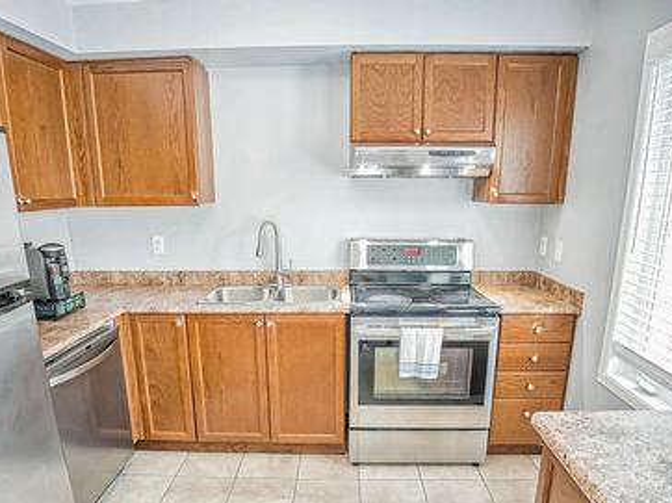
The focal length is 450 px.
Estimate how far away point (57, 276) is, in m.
2.111
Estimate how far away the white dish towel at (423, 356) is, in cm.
226.2
